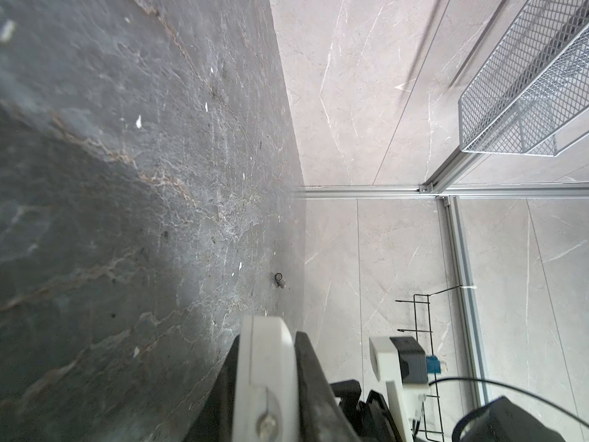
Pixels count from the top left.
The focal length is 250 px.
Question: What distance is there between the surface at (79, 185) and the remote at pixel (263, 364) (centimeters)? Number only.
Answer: 6.9

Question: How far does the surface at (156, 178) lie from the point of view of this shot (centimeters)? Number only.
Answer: 9.7

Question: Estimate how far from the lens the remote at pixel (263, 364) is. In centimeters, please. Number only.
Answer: 6.7

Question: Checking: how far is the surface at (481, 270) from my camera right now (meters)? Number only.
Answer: 0.807

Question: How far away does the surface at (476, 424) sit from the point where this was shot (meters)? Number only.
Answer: 0.253

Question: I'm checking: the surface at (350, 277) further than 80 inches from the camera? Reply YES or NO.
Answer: NO

